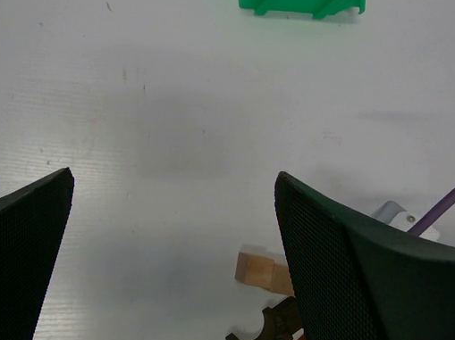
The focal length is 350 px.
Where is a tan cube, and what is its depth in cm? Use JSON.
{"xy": [257, 268], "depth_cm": 36.7}
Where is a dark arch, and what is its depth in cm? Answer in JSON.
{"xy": [273, 329], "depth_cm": 36.3}
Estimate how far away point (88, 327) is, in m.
0.345
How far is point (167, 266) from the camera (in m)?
0.374
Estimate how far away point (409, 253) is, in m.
0.064
